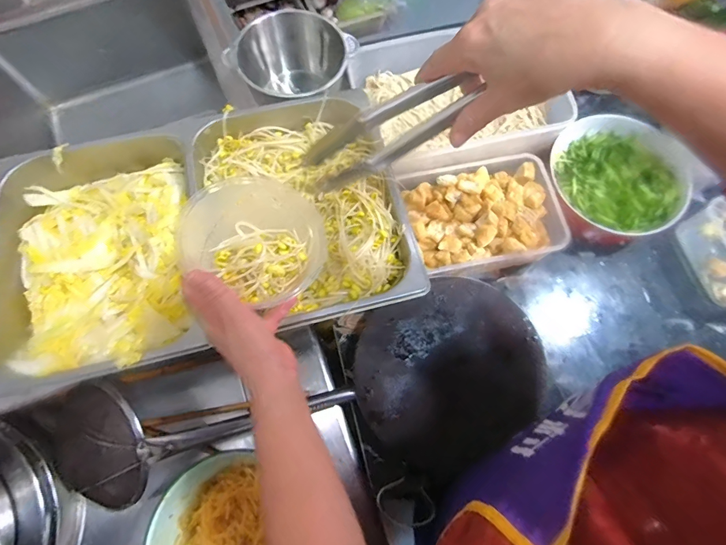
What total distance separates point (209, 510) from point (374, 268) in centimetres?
35.6

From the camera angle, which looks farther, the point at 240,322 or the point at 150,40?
the point at 150,40

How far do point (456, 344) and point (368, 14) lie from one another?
1617 millimetres

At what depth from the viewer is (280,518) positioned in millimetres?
306

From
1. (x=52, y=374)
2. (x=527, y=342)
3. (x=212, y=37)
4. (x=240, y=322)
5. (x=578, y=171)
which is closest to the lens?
(x=240, y=322)

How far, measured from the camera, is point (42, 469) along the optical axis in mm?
491

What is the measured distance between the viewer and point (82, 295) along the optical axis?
0.51 metres

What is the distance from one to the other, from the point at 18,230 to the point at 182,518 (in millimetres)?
420

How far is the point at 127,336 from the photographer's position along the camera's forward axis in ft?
1.59

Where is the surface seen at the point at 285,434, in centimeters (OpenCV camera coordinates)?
(-6.3, 13.2, 32.2)

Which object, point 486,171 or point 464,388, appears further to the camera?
point 486,171

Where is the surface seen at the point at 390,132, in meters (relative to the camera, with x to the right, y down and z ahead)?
(0.045, -0.224, 0.634)

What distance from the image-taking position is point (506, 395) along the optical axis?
50.9cm

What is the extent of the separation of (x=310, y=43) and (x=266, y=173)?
0.973 ft

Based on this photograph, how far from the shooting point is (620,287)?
59.6cm

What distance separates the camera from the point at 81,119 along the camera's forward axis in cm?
89.8

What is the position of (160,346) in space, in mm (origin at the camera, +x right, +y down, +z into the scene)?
(-239, 87, 468)

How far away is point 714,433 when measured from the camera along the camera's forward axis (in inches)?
9.16

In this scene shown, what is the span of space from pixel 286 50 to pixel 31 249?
0.46 m

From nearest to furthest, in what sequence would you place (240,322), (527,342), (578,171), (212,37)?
(240,322) < (527,342) < (578,171) < (212,37)

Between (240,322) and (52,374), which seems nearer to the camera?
(240,322)

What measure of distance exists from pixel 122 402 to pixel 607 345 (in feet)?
2.13

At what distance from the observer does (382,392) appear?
0.51 meters
